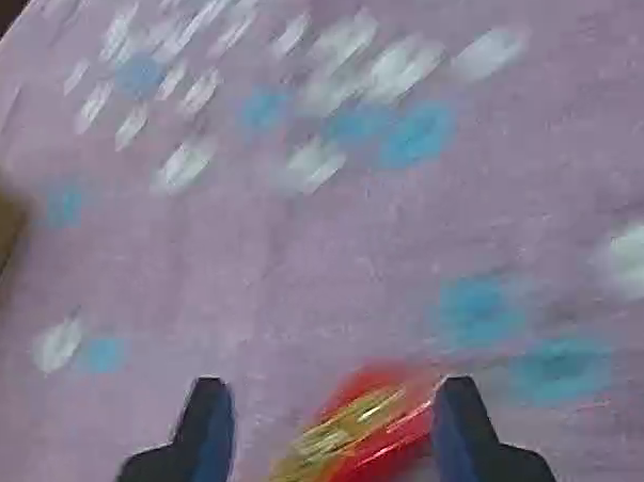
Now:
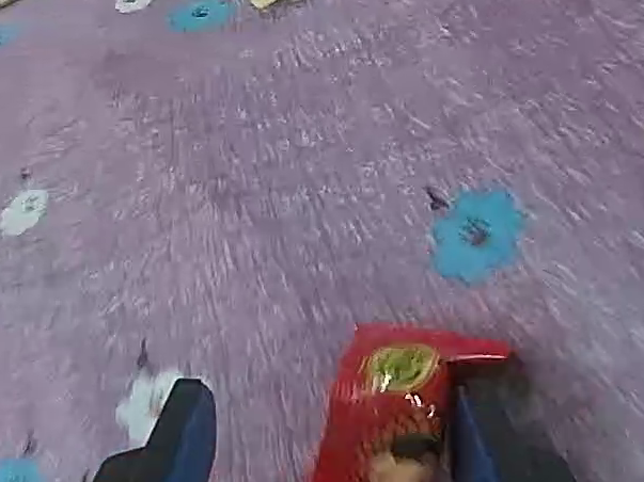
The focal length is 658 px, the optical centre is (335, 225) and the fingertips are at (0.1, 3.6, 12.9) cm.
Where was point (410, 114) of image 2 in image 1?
out of view
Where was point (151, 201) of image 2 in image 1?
out of view
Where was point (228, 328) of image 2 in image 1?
out of view
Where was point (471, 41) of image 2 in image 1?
out of view
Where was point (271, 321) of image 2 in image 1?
out of view
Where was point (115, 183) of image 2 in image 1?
[601, 45]
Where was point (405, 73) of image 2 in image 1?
out of view
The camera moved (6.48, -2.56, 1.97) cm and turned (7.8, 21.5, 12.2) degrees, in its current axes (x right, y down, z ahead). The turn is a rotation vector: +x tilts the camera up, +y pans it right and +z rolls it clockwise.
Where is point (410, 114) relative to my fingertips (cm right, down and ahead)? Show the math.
Same point in image 1: out of view, so can't triangulate
Depth by eye ≈ 16.8 cm
Right of the camera = (x - centre x) * depth / focal length = (410 - 335) * 16.8 / 658 = 1.9 cm
Down from the camera = (y - centre y) * depth / focal length = (114 - 225) * 16.8 / 658 = -2.8 cm
Offset = (right, down, depth) - fingertips = (1.9, -2.8, 16.8) - (0.1, 3.6, 12.9) = (1.8, -6.4, 3.9) cm
Between the fingers? no
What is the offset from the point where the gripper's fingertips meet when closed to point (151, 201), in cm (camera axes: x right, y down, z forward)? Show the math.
Same point in image 1: out of view, so can't triangulate
Depth by eye ≈ 18.6 cm
Right of the camera = (x - centre x) * depth / focal length = (151 - 335) * 18.6 / 658 = -5.2 cm
Down from the camera = (y - centre y) * depth / focal length = (201 - 225) * 18.6 / 658 = -0.7 cm
Offset = (right, down, depth) - fingertips = (-5.2, -0.7, 18.6) - (0.1, 3.6, 12.9) = (-5.3, -4.3, 5.7) cm
Between the fingers? no
